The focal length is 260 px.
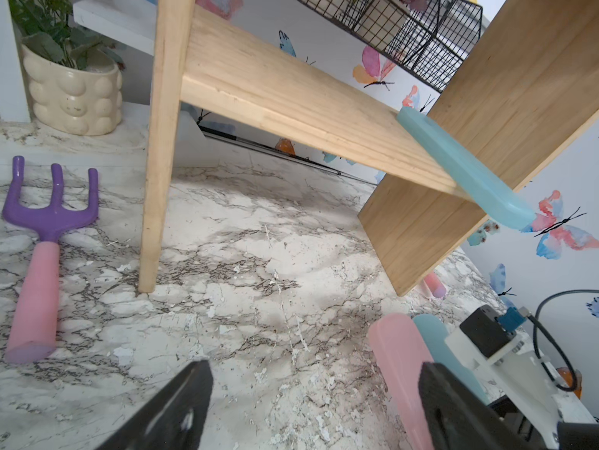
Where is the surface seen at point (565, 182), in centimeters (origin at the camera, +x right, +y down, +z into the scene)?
(61.4, -9.2, 55.8)

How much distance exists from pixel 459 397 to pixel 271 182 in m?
0.48

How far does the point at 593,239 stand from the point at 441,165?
0.52 meters

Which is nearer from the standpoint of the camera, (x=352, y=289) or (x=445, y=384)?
(x=445, y=384)

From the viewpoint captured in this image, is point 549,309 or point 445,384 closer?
point 445,384

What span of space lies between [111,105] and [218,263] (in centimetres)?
25.1

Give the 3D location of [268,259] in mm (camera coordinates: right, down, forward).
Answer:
(-44, 48, 382)

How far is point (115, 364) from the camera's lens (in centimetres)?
23.1

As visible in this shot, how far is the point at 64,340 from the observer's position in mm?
229

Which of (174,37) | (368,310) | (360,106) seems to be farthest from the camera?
(368,310)

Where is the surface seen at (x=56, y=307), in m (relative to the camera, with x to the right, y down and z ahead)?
(-0.202, 0.064, 0.229)

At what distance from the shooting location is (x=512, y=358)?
7.49 inches

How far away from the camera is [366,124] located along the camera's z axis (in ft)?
0.88

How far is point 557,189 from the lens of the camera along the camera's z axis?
0.57 metres

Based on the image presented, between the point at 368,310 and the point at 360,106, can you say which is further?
the point at 368,310

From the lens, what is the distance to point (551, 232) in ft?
1.88

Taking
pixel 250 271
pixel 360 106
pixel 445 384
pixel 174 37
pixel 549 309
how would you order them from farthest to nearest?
pixel 549 309
pixel 250 271
pixel 360 106
pixel 174 37
pixel 445 384

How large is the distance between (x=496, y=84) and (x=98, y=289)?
534 mm

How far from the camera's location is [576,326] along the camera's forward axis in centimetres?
52.5

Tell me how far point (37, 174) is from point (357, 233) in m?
0.48

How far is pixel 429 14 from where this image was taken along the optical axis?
445 millimetres

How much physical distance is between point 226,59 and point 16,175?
267mm

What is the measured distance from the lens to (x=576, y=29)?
0.27 metres
